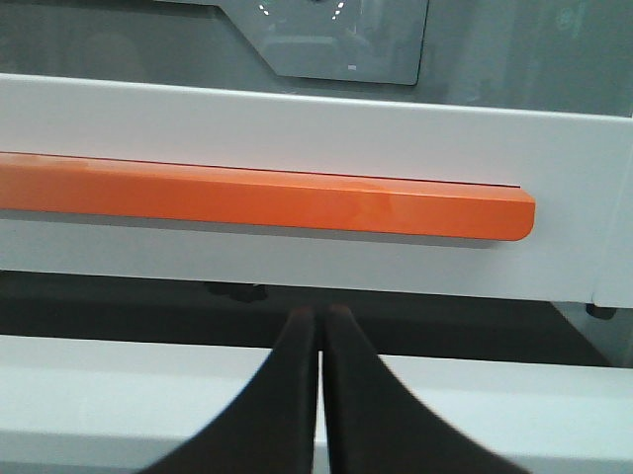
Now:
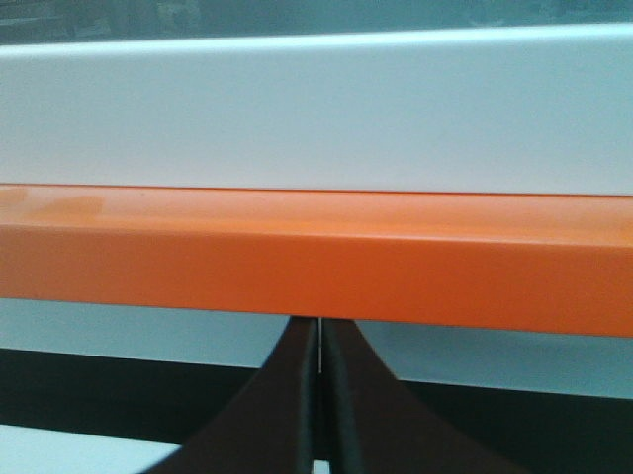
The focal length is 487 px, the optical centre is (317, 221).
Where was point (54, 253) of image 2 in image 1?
[64, 179]
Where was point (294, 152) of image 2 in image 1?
[196, 139]
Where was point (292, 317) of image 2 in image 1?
on the gripper
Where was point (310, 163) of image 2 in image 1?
[203, 145]
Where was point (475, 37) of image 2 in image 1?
[280, 95]
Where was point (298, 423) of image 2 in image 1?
on the gripper
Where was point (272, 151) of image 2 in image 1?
[185, 138]
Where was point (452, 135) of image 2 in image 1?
[272, 139]
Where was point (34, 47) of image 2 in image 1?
[60, 77]
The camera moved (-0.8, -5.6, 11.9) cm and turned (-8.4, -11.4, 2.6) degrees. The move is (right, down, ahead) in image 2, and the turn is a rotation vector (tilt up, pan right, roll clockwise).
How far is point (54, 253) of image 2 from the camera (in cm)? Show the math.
Same point in image 1: (64, 179)
Lens distortion: small
Without the rotation = (64, 179) rotated by (8.4, 11.4, -2.6) degrees = (170, 121)
Parallax in y = 121 - 253 = -132 px
Pixels from centre = 121 - 221 = -100 px
Depth = (focal length * move down - pixels from centre * move ahead) / parallax = (487 * (-5.6) - (-100) * 11.9) / (-132) = (-2727.2 - (-1190)) / (-132) = -1537.2 / (-132) = 11.6 cm
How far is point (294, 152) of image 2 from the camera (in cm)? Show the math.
Same point in image 1: (196, 139)
Lens distortion: small
Without the rotation = (196, 139) rotated by (8.4, 11.4, -2.6) degrees = (288, 70)
Parallax in y = 70 - 152 = -82 px
Pixels from centre = 70 - 221 = -151 px
Depth = (focal length * move down - pixels from centre * move ahead) / parallax = (487 * (-5.6) - (-151) * 11.9) / (-82) = (-2727.2 - (-1796.9)) / (-82) = -930.3 / (-82) = 11.3 cm
